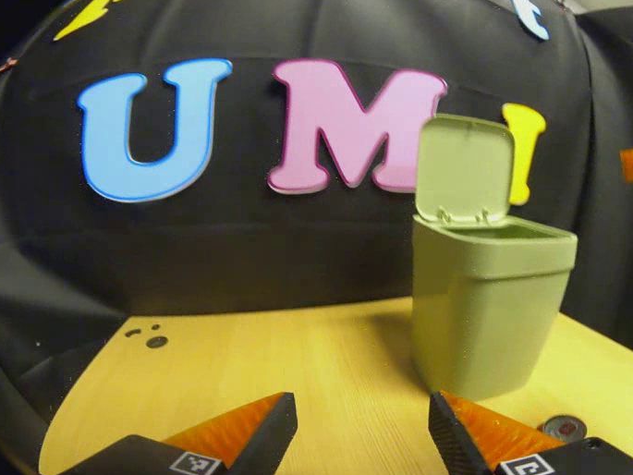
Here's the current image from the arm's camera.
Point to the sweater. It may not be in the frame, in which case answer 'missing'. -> missing
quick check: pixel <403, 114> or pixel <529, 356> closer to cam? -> Pixel <529, 356> is nearer.
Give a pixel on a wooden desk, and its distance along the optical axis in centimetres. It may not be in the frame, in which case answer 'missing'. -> <286, 359>, 50.2 cm
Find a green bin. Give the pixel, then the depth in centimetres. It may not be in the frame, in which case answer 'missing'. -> <485, 312>, 29.2 cm
